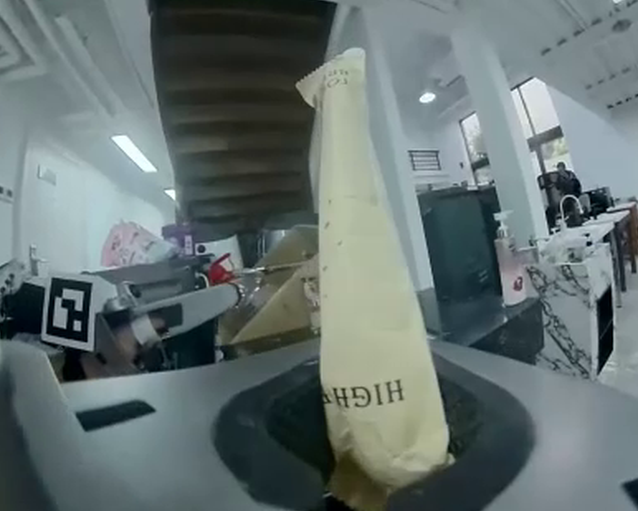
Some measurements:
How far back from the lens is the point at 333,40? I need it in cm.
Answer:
171.0 cm
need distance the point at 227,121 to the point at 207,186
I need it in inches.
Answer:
31.3 in
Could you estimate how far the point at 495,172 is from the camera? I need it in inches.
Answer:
57.0 in
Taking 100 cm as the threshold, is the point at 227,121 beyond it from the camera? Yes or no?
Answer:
yes
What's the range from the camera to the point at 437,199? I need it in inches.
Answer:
53.9 in
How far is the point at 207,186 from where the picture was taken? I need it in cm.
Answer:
255.5 cm
